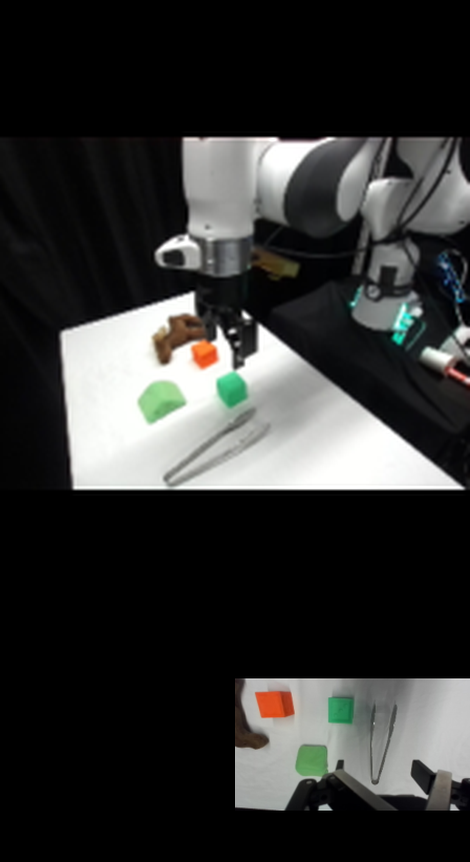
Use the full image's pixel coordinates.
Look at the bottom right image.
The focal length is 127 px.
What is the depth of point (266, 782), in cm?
40.8
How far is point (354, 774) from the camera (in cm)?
39.0
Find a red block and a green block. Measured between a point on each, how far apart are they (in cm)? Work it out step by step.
Red block: pixel (274, 704), depth ≈ 28.0 cm
Green block: pixel (341, 710), depth ≈ 28.2 cm
Difference in the image plane ≈ 14.8 cm
Depth difference = 28.2 - 28.0 = 0.2 cm
Total distance = sqrt(difference in the image plane^2 + depth difference^2) = sqrt(14.8^2 + 0.2^2) = 14.8 cm
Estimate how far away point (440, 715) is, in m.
0.328
